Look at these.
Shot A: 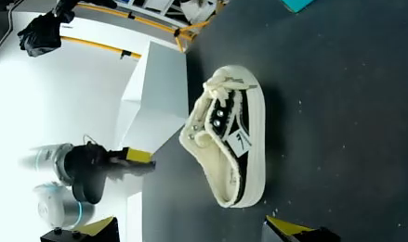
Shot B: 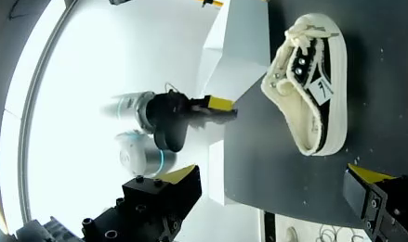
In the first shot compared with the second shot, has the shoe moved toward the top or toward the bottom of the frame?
toward the bottom
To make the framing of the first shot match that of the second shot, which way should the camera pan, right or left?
left
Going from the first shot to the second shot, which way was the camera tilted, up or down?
down
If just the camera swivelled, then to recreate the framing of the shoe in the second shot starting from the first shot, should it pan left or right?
left
